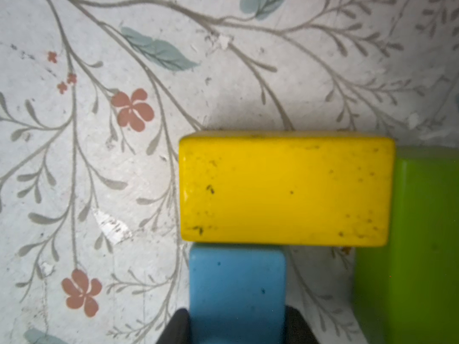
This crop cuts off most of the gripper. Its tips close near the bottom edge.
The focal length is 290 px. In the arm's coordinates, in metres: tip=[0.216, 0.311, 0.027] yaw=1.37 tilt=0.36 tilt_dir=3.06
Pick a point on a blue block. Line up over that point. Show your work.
Blue block: pixel (237, 284)
Where the gripper would land: (240, 326)
Offset right in the image: about -0.001 m
Offset up in the image: about 0.019 m
Image right, in the arm's axes = (cos(yaw), sin(yaw)) = (cos(1.37), sin(1.37)) = (0.199, 0.980)
Image up, in the arm's axes = (-sin(yaw), cos(yaw)) = (-0.980, 0.199)
Move = offset right * image right + offset up * image up = -0.001 * (0.199, 0.980) + 0.019 * (-0.980, 0.199) = (-0.019, 0.003) m
Goal = tip + move = (0.216, 0.311) + (-0.019, 0.003) = (0.197, 0.314) m
Distance to move = sqrt((-0.019)^2 + 0.003^2) = 0.019 m
Already lined up (within 0.02 m)? 0.019 < 0.02, so yes
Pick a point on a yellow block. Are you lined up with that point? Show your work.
Yellow block: pixel (285, 189)
Where the gripper would land: (240, 326)
Offset right in the image: about 0.011 m
Offset up in the image: about 0.045 m
Image right, in the arm's axes = (cos(yaw), sin(yaw)) = (cos(1.37), sin(1.37)) = (0.199, 0.980)
Image up, in the arm's axes = (-sin(yaw), cos(yaw)) = (-0.980, 0.199)
Move = offset right * image right + offset up * image up = 0.011 * (0.199, 0.980) + 0.045 * (-0.980, 0.199) = (-0.042, 0.020) m
Goal = tip + move = (0.216, 0.311) + (-0.042, 0.020) = (0.174, 0.331) m
Distance to move = sqrt((-0.042)^2 + 0.020^2) = 0.047 m
Lined up (within 0.02 m)? 0.047 >= 0.02, so no
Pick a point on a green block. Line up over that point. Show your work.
Green block: pixel (436, 267)
Where the gripper would land: (240, 326)
Offset right in the image: about 0.053 m
Offset up in the image: about 0.027 m
Image right, in the arm's axes = (cos(yaw), sin(yaw)) = (cos(1.37), sin(1.37)) = (0.199, 0.980)
Image up, in the arm's axes = (-sin(yaw), cos(yaw)) = (-0.980, 0.199)
Move = offset right * image right + offset up * image up = 0.053 * (0.199, 0.980) + 0.027 * (-0.980, 0.199) = (-0.016, 0.057) m
Goal = tip + move = (0.216, 0.311) + (-0.016, 0.057) = (0.200, 0.368) m
Distance to move = sqrt((-0.016)^2 + 0.057^2) = 0.059 m
Already lined up (within 0.02 m)? 0.059 >= 0.02, so no
